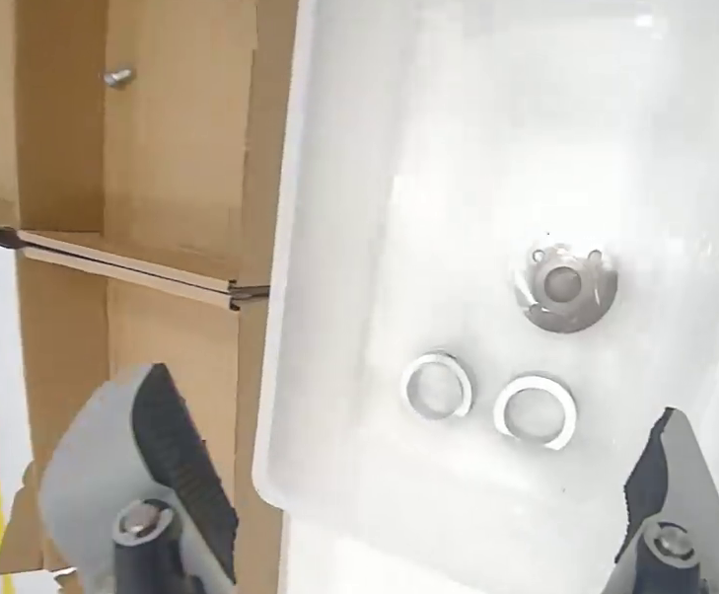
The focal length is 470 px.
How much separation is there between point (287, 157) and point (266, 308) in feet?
0.364

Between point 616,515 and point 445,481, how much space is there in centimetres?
11.1

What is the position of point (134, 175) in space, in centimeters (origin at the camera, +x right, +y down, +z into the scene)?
(-18.0, -9.6, 41.9)

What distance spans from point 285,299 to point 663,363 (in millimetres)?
206

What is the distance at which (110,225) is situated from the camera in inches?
17.25

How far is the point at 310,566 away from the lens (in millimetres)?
363

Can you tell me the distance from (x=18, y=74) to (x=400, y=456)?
1.254 ft

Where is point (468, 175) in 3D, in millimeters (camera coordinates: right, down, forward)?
(65, -71, 288)

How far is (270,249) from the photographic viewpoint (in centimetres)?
31.1

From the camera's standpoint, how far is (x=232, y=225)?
14.71 inches

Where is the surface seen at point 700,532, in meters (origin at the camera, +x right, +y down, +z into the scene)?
(0.064, 0.043, 0.075)

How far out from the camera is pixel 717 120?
0.227m

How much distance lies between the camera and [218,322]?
0.386 meters

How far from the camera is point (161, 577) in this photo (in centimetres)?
6.7

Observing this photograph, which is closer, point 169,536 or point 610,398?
point 169,536

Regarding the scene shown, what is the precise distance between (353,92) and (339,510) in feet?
0.828

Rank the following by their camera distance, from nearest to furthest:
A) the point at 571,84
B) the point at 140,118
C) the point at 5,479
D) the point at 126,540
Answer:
the point at 126,540, the point at 571,84, the point at 140,118, the point at 5,479

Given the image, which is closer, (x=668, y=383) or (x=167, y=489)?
(x=167, y=489)

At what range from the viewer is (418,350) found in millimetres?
308

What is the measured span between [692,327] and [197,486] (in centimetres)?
25.4

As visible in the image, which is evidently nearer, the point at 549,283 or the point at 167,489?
the point at 167,489

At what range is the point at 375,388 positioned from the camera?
1.065 ft

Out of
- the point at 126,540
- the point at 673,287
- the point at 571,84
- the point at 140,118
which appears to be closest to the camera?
the point at 126,540
